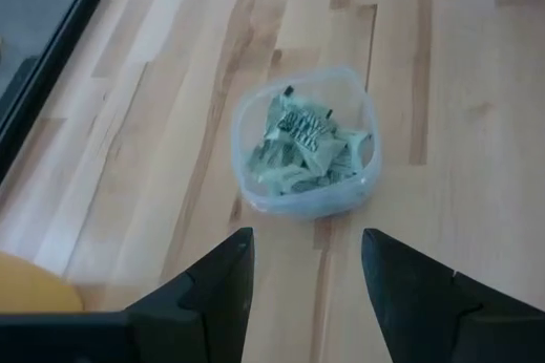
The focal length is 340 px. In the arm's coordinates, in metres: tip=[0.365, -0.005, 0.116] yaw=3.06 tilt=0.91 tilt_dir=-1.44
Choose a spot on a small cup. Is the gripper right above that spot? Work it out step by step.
Small cup: pixel (305, 196)
Spot straight below the gripper: (344, 306)
Gap right in the picture: about -0.009 m
Gap up in the picture: about 0.043 m
Picture right, in the arm's axes = (cos(yaw), sin(yaw)) = (cos(3.06), sin(3.06)) = (-0.997, 0.082)
Picture up, in the arm's axes = (-sin(yaw), cos(yaw)) = (-0.082, -0.997)
Move = gap right * picture right + gap up * picture up = -0.009 * (-0.997, 0.082) + 0.043 * (-0.082, -0.997) = (0.005, -0.044) m
Target = tip + move = (0.365, -0.005) + (0.005, -0.044) = (0.370, -0.049) m
Length of the move = sqrt(0.005^2 + (-0.044)^2) = 0.044 m
Lined up (within 0.02 m)? 0.044 >= 0.02, so no
